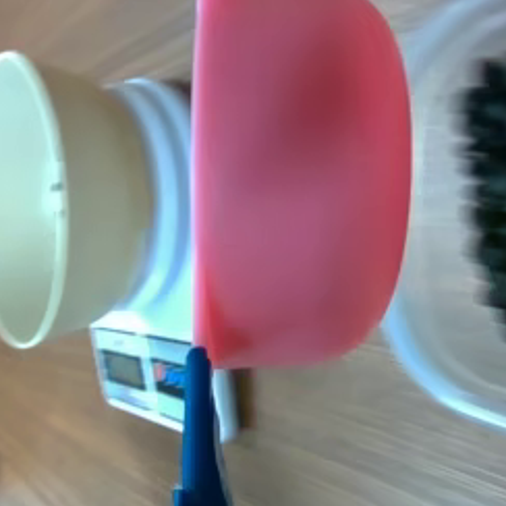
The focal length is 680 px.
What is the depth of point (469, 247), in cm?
20.7
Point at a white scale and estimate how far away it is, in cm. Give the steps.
Position in the image: (144, 330)
Edge pixels: (134, 414), (163, 83)
Size in pixels = √((163 − 134)² + (414 − 83)²) = 332 px
True size ≈ 22.3 cm
Distance from the camera = focal length × true size / size in pixels = 680 × 22.3 / 332 = 45.7 cm
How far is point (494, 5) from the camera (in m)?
0.168
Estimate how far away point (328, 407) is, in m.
0.335
